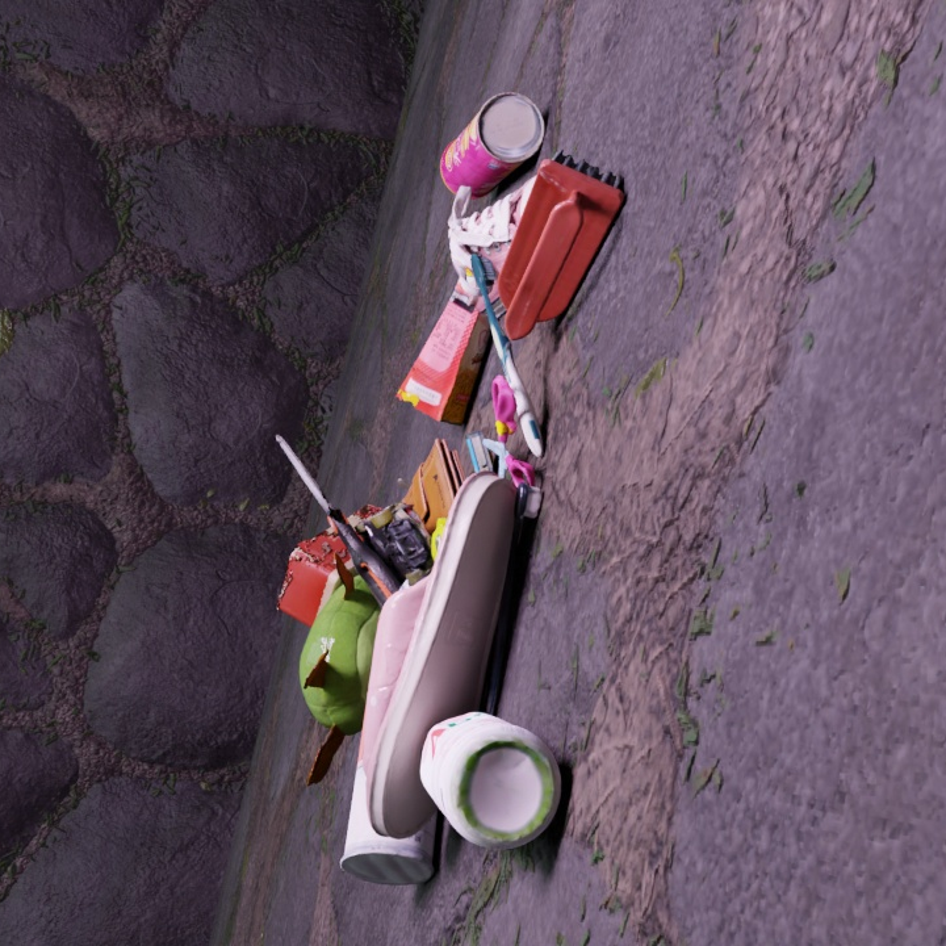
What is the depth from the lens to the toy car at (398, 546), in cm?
107.2
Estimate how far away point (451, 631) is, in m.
0.849
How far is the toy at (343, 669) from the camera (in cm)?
119.1
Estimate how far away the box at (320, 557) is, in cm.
132.4
